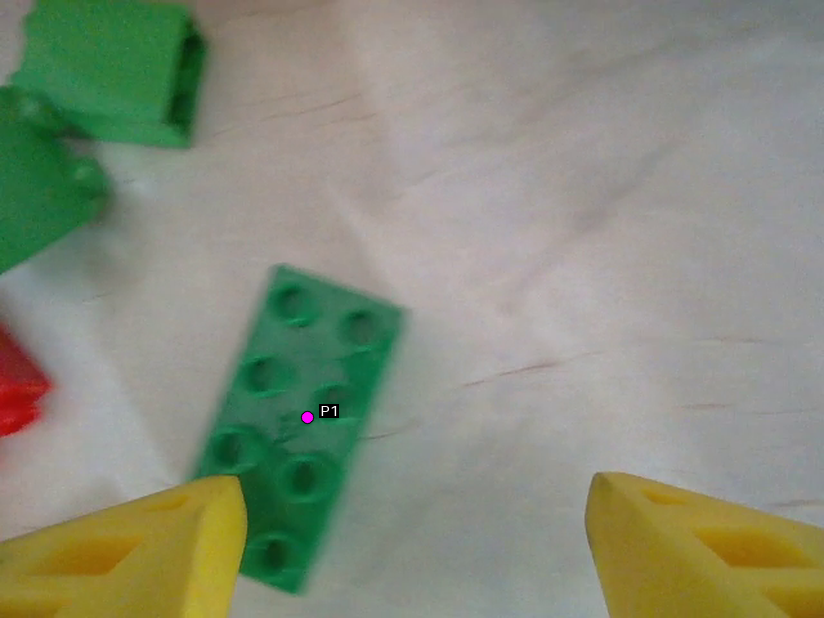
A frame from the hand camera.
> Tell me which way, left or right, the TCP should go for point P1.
Left.
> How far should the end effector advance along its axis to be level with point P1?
1.6 centimeters.
